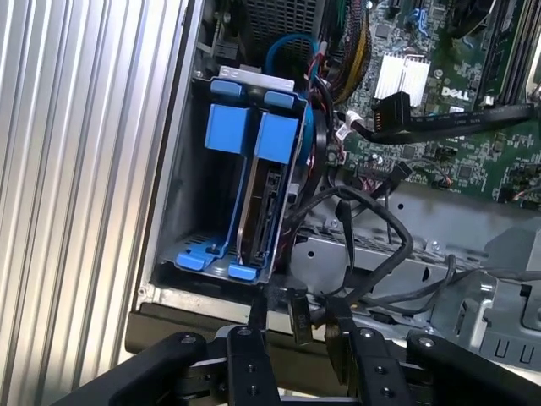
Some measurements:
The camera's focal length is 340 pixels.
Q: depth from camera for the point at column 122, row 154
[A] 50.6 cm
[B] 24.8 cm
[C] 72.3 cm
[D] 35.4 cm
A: D
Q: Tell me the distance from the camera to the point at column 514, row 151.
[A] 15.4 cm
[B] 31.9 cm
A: B
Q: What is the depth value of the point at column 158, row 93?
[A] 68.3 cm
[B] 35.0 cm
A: B
